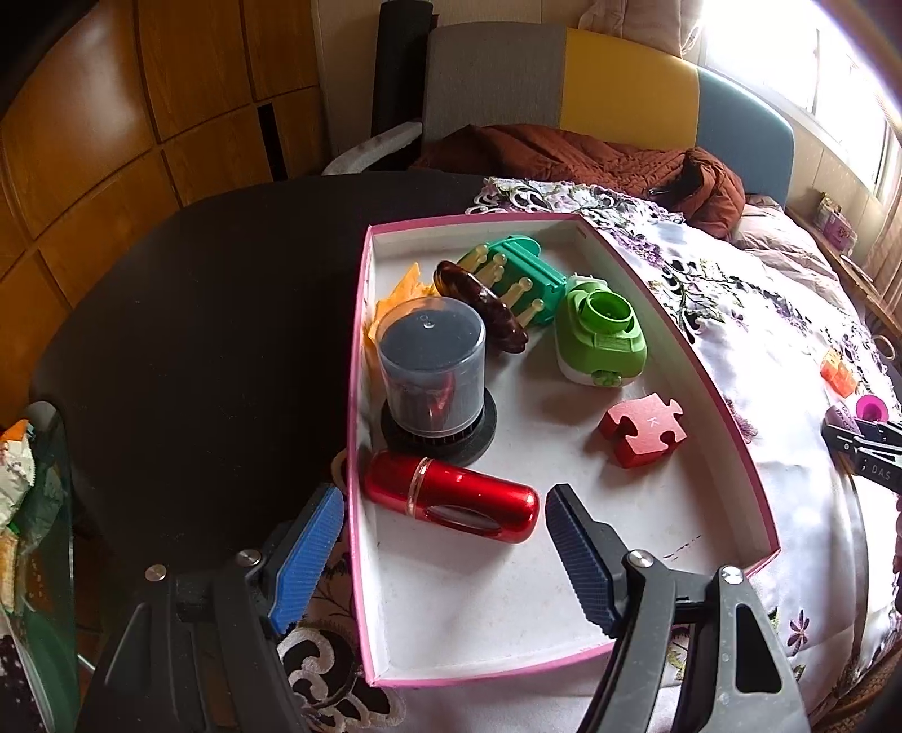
1. Quick one: depth of the pink-rimmed box @ (733, 428)?
0.133 metres.
2. Estimate the camera's range to the red metal cylinder @ (451, 499).
0.130 metres.
3. I'm about to grab the red metal cylinder @ (451, 499). How wide is it?
0.025 metres.
